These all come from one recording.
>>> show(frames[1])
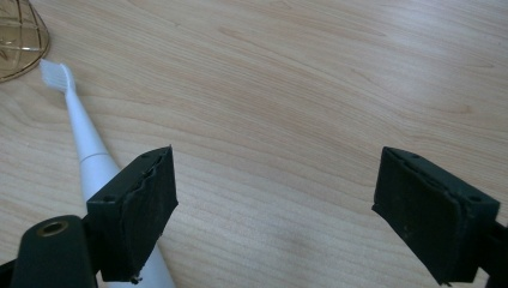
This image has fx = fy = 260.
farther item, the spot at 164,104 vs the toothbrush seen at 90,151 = The spot at 164,104.
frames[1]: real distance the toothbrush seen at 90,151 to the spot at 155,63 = 89mm.
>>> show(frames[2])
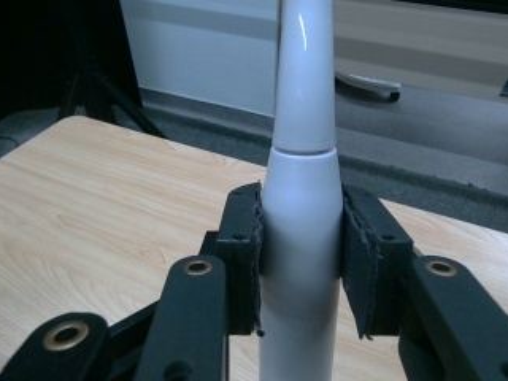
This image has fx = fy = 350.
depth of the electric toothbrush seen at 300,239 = 87mm.
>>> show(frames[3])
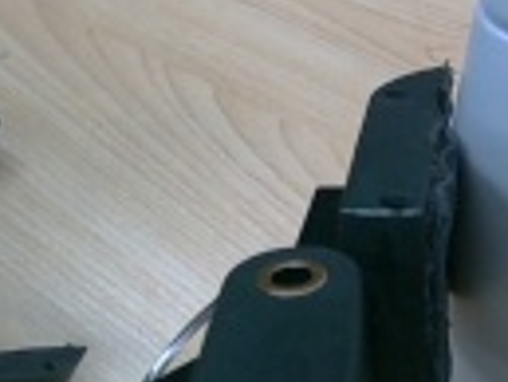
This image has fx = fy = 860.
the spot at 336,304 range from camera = 69mm.
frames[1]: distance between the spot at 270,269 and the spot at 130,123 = 126mm.
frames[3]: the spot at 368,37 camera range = 301mm.
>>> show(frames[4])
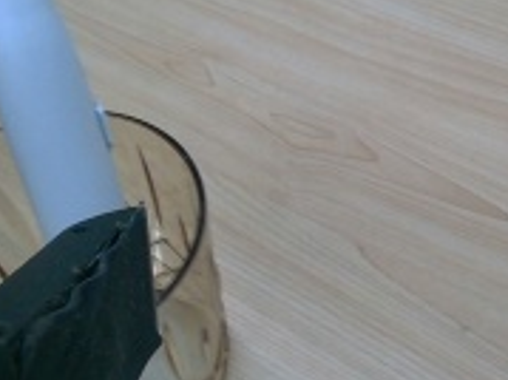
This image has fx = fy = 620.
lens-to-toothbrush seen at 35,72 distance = 158mm.
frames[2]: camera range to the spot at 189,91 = 1596mm.
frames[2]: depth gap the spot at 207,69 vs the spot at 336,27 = 299mm.
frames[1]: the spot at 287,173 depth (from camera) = 166mm.
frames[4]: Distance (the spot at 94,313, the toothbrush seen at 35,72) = 95mm.
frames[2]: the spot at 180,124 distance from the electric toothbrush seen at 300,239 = 1605mm.
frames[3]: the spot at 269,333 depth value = 67mm.
